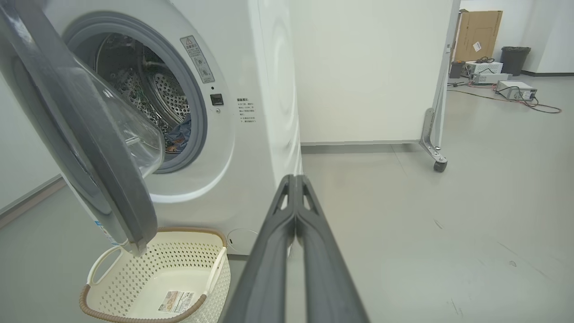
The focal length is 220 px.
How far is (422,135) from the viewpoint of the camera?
1.017 m

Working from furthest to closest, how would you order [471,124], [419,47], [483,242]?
[471,124], [419,47], [483,242]

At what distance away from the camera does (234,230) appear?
0.565m

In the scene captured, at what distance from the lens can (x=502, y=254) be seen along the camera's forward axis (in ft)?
1.864

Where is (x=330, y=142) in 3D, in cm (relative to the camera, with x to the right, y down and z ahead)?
(21.4, -8.3, 106.0)

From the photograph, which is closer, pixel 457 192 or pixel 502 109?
pixel 457 192

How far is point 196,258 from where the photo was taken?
603mm

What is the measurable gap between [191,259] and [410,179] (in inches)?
33.36

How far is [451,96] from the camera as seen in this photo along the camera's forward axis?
175.6 centimetres

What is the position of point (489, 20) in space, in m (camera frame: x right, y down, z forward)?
(2.074, -1.418, 2.118)

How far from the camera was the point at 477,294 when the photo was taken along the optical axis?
1.616ft

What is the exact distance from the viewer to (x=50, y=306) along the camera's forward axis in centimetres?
53.7

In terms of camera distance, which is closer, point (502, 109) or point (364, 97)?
point (364, 97)

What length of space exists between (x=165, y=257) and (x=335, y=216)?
0.534 m

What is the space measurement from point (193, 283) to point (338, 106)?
0.837 m

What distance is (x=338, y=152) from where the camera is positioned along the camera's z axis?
114.0 centimetres

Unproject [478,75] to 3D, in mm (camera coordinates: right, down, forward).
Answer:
(1830, -805, 2023)

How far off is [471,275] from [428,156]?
24.40 inches

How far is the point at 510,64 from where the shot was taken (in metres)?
2.151

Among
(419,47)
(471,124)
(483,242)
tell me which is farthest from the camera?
(471,124)

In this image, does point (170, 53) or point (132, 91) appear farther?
point (132, 91)

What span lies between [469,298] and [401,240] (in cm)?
19.9

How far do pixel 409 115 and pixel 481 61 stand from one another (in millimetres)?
2071
